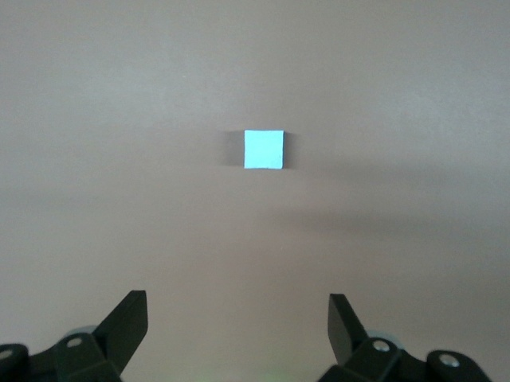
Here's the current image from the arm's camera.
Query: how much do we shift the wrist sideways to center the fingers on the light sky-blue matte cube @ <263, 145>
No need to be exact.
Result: 0.02 meters right to line up with the light sky-blue matte cube @ <263, 145>.
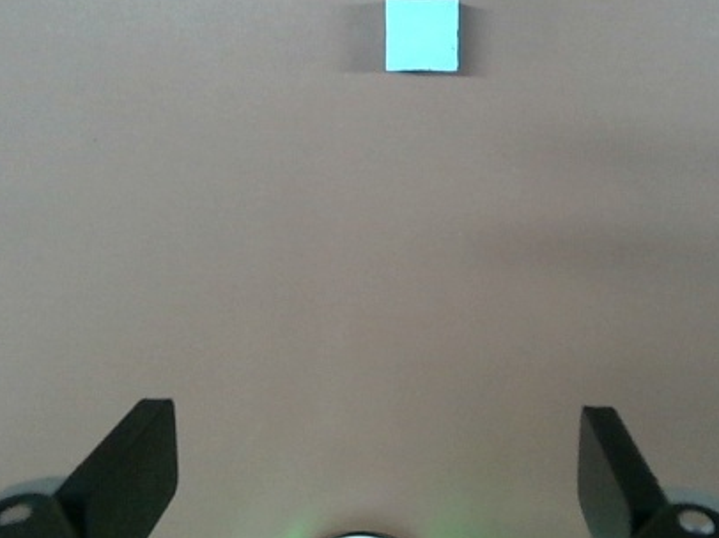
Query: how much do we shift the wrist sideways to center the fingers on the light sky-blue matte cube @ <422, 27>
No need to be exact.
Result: 0.01 meters right to line up with the light sky-blue matte cube @ <422, 27>.
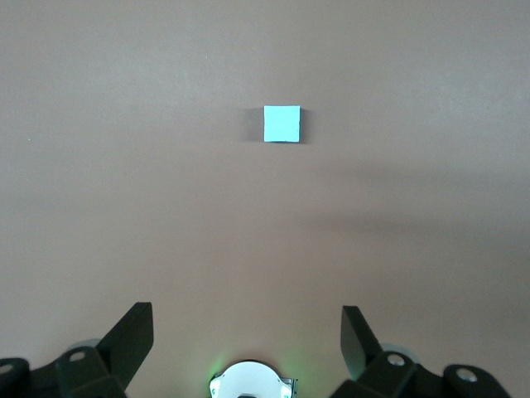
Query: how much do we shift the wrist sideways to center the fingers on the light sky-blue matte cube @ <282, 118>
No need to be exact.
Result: 0.03 meters right to line up with the light sky-blue matte cube @ <282, 118>.
